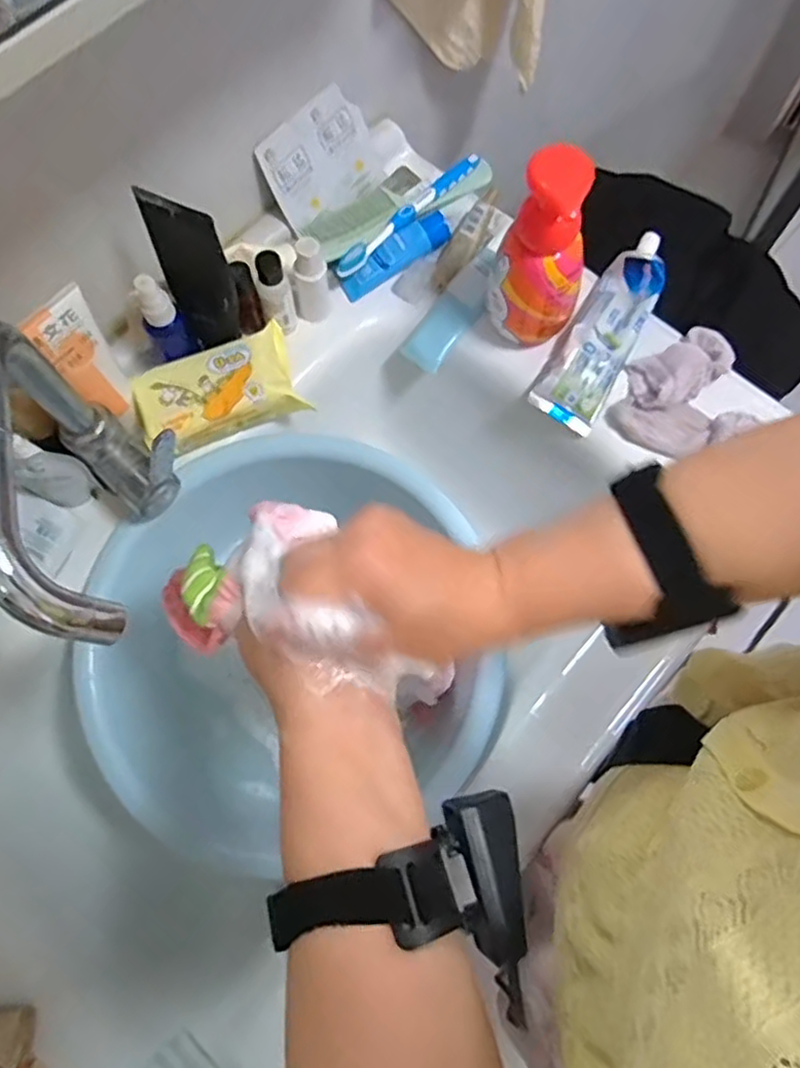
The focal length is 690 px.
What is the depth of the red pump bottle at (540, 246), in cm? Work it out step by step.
Opposite edges: (570, 145), (520, 346)
Physical size parallel to the image plane ≈ 15.7 cm
Size in the image = sqrt((570 - 520)^2 + (346 - 145)^2) = 207 px
Distance from the camera = focal length * physical size / size in the image = 690 * 15.7 / 207 = 52.3 cm
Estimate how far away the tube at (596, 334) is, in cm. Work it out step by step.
Opposite edges: (660, 236), (553, 420)
Physical size parallel to the image plane ≈ 17.9 cm
Size in the image = sqrt((660 - 553)^2 + (420 - 236)^2) = 213 px
Distance from the camera = focal length * physical size / size in the image = 690 * 17.9 / 213 = 58.0 cm
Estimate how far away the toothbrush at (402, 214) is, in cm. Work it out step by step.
Opposite edges: (335, 275), (477, 155)
Physical size parallel to the image plane ≈ 16.5 cm
Size in the image = sqrt((477 - 335)^2 + (275 - 155)^2) = 186 px
Distance from the camera = focal length * physical size / size in the image = 690 * 16.5 / 186 = 61.2 cm
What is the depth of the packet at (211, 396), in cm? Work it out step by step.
Opposite edges: (140, 424), (290, 365)
Physical size parallel to the image plane ≈ 12.8 cm
Size in the image = sqrt((290 - 140)^2 + (424 - 365)^2) = 161 px
Distance from the camera = focal length * physical size / size in the image = 690 * 12.8 / 161 = 54.9 cm
